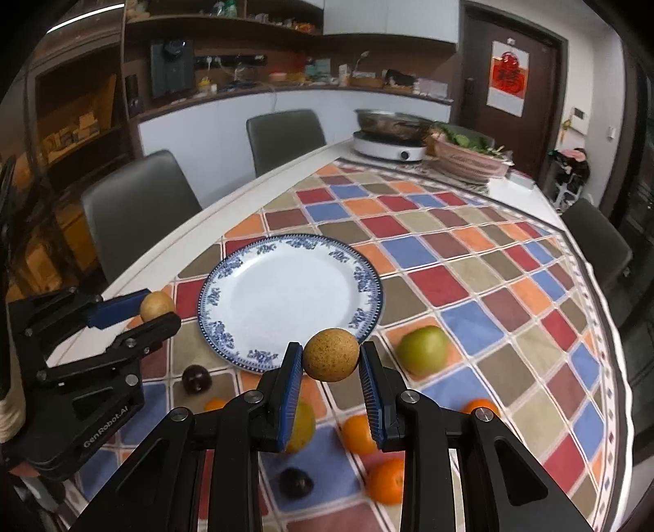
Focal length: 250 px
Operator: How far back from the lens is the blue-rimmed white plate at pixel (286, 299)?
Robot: 0.289 m
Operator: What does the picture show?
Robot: Black robot grippers work at a table with a colorful checkered top, holding a plate, scattered fruit and a pan, with chairs and shelves behind.
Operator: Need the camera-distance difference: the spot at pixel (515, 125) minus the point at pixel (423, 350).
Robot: 1.215 m
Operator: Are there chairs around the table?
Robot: Yes, there are.
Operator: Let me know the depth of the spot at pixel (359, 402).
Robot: 0.206 m
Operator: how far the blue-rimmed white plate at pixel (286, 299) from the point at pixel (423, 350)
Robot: 0.162 m
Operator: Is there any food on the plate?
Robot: No, it's empty.
